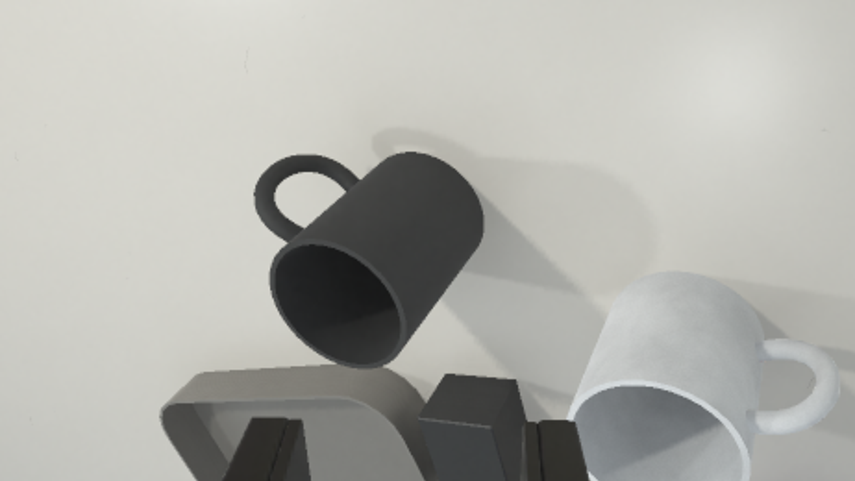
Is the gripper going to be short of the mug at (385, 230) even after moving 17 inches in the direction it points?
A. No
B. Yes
A
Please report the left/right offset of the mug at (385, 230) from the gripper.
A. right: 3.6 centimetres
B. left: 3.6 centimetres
B
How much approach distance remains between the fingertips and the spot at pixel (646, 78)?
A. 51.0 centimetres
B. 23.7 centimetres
B
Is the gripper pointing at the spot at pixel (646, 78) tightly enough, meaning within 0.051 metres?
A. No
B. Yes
A
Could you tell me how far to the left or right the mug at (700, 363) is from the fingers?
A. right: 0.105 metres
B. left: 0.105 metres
A
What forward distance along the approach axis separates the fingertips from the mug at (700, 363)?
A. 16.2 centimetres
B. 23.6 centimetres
A
